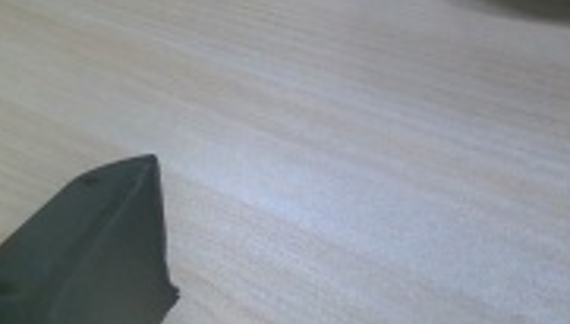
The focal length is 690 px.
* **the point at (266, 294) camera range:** 152 millimeters.
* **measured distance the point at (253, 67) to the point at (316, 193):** 44 millimeters.
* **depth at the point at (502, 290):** 133 millimeters.
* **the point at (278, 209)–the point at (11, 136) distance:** 90 millimeters.
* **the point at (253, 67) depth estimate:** 185 millimeters.
